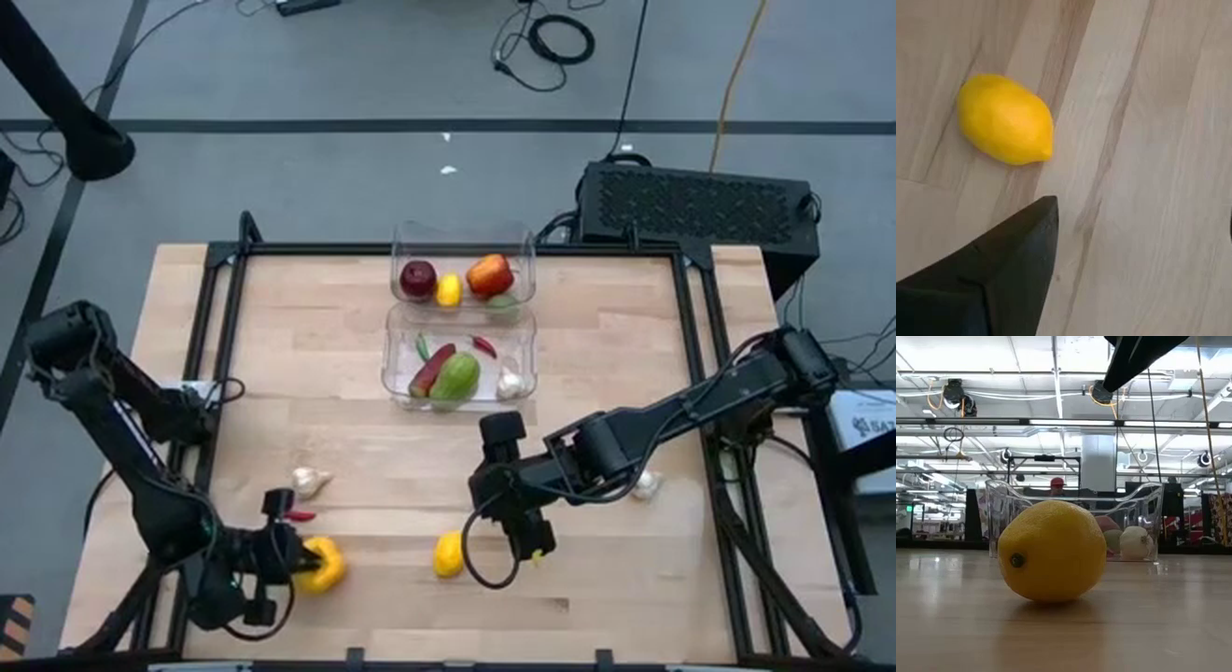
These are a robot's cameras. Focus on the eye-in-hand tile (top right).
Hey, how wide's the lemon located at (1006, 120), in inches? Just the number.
2.5

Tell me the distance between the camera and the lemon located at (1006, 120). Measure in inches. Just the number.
8.6

